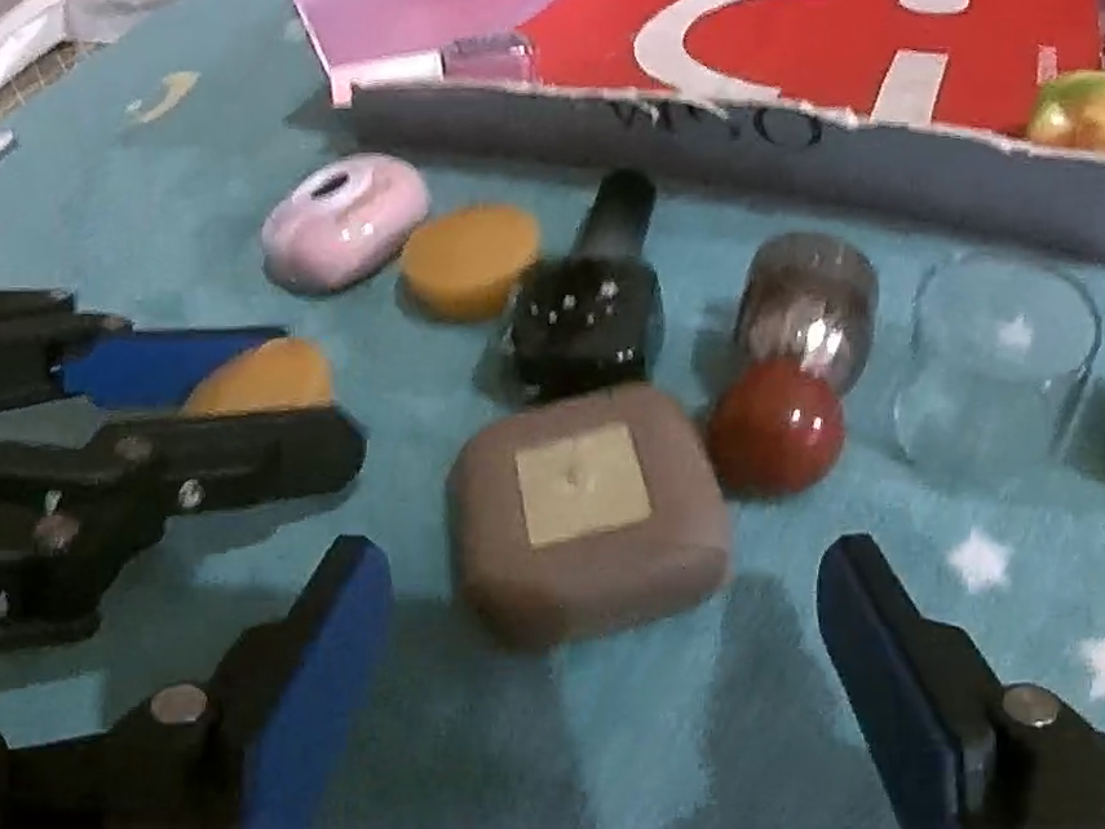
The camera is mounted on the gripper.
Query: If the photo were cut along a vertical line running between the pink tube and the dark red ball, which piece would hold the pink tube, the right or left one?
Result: left
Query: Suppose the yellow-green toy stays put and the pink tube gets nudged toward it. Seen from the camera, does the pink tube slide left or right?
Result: right
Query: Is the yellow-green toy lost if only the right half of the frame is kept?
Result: no
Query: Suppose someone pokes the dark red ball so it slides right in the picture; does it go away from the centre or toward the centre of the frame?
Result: away from the centre
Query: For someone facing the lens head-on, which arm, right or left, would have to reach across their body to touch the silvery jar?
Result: right
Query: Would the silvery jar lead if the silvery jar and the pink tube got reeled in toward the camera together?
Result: yes
